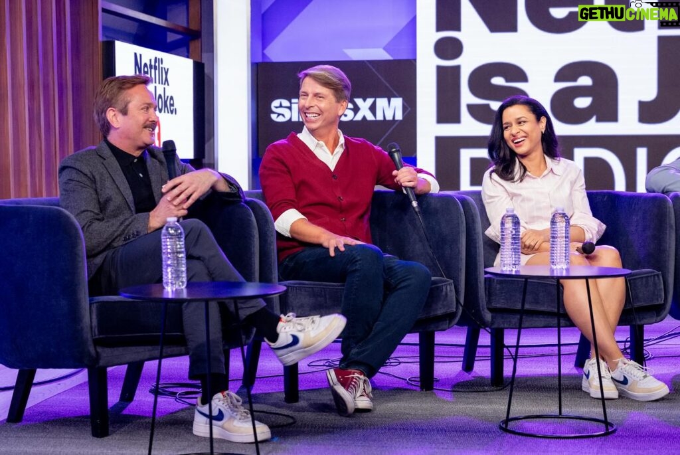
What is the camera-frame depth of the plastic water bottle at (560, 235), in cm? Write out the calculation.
Opposite edges: (559, 208), (559, 268)
Actual span across the line of sight ≈ 20.5 cm
Span in the image = 268 - 208 = 60 px
Focal length ≈ 1740 px
Distance = focal length × actual span / span in the image = 1740 × 20.5 / 60 = 594.5 cm
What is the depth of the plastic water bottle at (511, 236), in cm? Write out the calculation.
Opposite edges: (510, 208), (510, 272)
Actual span across the line of sight ≈ 23.9 cm
Span in the image = 272 - 208 = 64 px
Distance = focal length × actual span / span in the image = 1740 × 23.9 / 64 = 649.8 cm
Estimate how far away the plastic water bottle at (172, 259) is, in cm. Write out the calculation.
Opposite edges: (172, 217), (174, 291)
Actual span across the line of sight ≈ 20.9 cm
Span in the image = √((174 - 172)² + (291 - 217)²) = 74 px
Distance = focal length × actual span / span in the image = 1740 × 20.9 / 74 = 491.4 cm
